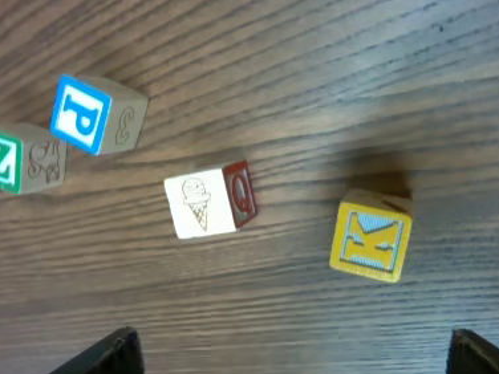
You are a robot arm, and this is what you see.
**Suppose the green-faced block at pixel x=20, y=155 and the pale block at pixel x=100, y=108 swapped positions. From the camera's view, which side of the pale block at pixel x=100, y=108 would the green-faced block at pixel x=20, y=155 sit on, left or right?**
right

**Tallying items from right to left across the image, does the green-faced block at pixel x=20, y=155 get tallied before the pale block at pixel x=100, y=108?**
no

